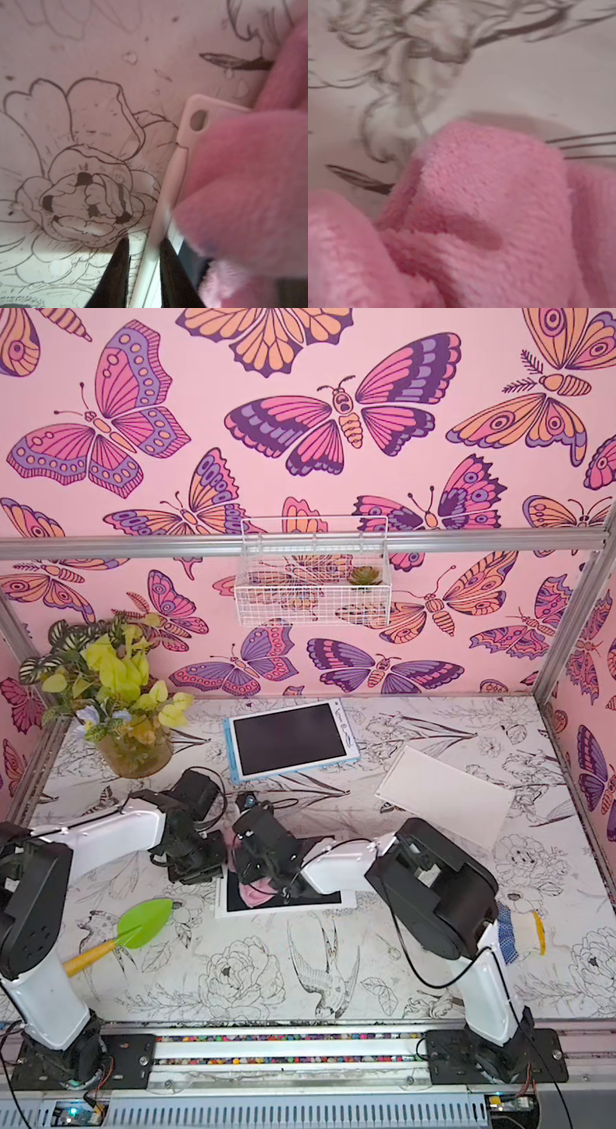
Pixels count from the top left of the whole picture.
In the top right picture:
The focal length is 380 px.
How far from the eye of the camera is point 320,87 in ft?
0.449

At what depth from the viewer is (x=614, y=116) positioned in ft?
0.430

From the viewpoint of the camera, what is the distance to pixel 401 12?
0.147m

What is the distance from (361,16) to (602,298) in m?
0.120

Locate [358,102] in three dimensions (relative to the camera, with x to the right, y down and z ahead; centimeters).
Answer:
(-3.8, -1.7, 13.4)

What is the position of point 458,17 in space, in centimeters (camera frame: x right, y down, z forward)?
(-0.2, -4.6, 14.6)

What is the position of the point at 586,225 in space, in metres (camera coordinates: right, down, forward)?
(0.032, 0.018, 0.111)

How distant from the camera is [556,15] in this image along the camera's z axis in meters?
0.145

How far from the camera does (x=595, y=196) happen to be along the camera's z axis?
0.371 ft

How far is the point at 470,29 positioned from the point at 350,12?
1.86 inches

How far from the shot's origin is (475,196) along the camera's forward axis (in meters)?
0.101

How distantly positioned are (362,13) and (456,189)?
8.3 cm

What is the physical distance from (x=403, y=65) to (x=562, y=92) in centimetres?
5.4

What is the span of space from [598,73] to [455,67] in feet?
0.150

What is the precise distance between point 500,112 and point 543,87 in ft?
0.052

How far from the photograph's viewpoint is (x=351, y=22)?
0.480ft

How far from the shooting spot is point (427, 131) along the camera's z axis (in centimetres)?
13.0

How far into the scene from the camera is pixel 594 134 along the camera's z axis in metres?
0.129
